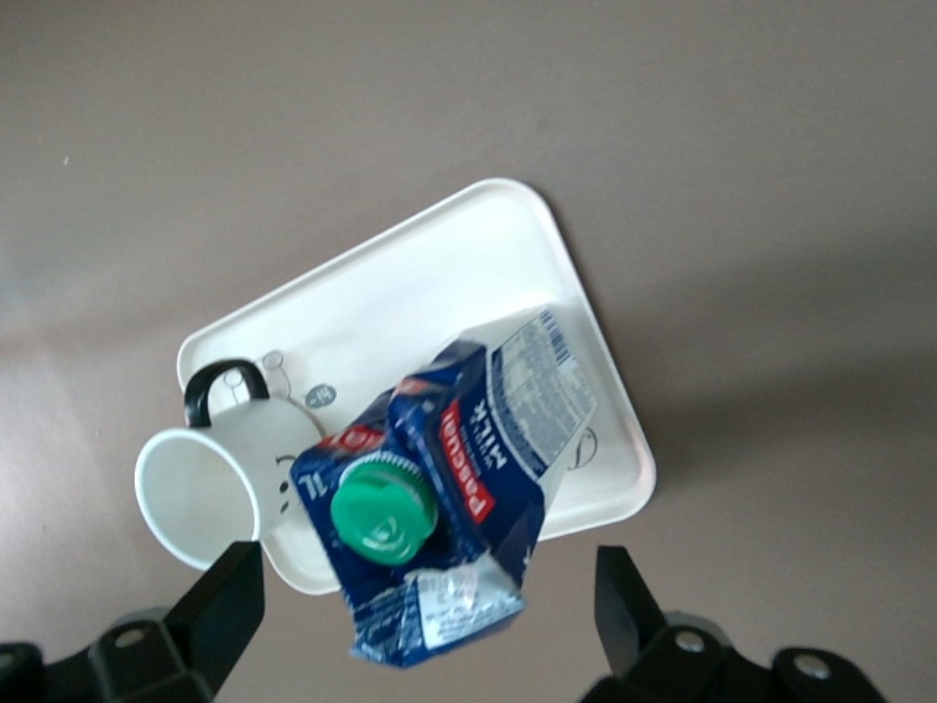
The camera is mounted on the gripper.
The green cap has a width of 3 centimetres.
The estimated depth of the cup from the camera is 40 centimetres.
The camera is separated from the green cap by 17 centimetres.
